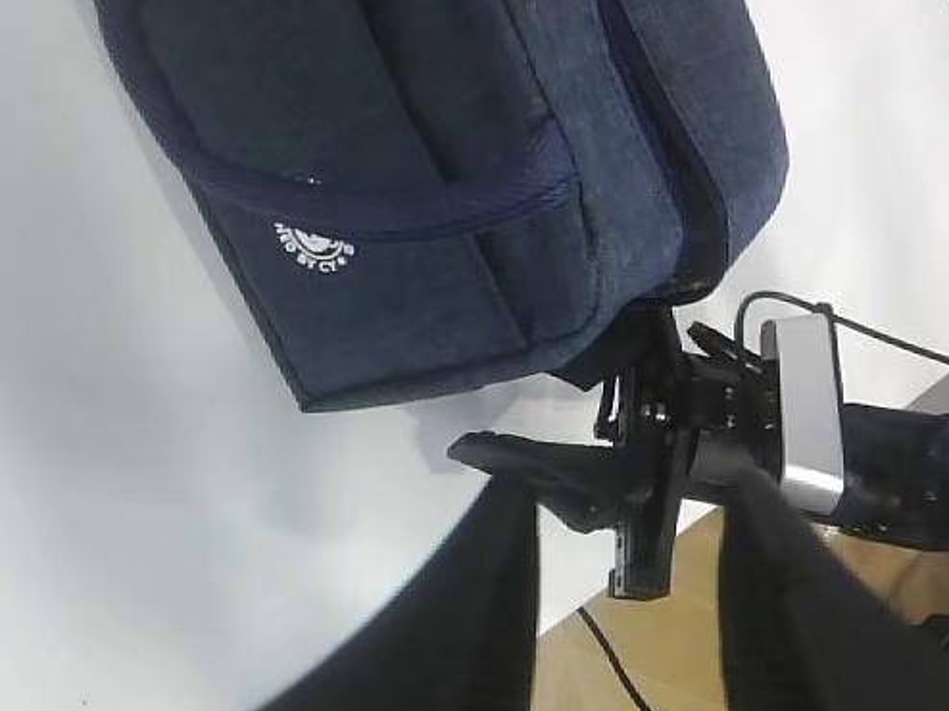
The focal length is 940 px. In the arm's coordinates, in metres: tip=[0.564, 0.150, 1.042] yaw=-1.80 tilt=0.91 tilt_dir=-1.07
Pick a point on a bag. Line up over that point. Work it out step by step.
Bag: pixel (458, 100)
Going straight down, the gripper lands at: (18, 488)
Gap right in the picture ≈ 0.072 m
Gap up in the picture ≈ 0.123 m
Picture right, in the arm's axes = (cos(yaw), sin(yaw)) = (cos(-1.80), sin(-1.80)) = (-0.227, -0.974)
Picture up, in the arm's axes = (-sin(yaw), cos(yaw)) = (0.974, -0.227)
Move = gap right × picture right + gap up × picture up = 0.072 × (-0.227, -0.974) + 0.123 × (0.974, -0.227) = (0.103, -0.098) m
Target = tip + move = (0.564, 0.150) + (0.103, -0.098) = (0.667, 0.052) m
Distance to move = √(0.103² + (-0.098)²) = 0.142 m
Already lined up (within 0.02 m)? 0.142 ≥ 0.02, so no
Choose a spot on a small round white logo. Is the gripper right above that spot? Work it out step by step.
Small round white logo: pixel (317, 252)
Going straight down, the gripper lands at: (18, 488)
Gap right in the picture ≈ 0.078 m
Gap up in the picture ≈ 0.090 m
Picture right, in the arm's axes = (cos(yaw), sin(yaw)) = (cos(-1.80), sin(-1.80)) = (-0.227, -0.974)
Picture up, in the arm's axes = (-sin(yaw), cos(yaw)) = (0.974, -0.227)
Move = gap right × picture right + gap up × picture up = 0.078 × (-0.227, -0.974) + 0.090 × (0.974, -0.227) = (0.070, -0.096) m
Target = tip + move = (0.564, 0.150) + (0.070, -0.096) = (0.634, 0.054) m
Distance to move = √(0.070² + (-0.096)²) = 0.119 m
Lined up (within 0.02 m)? 0.119 ≥ 0.02, so no
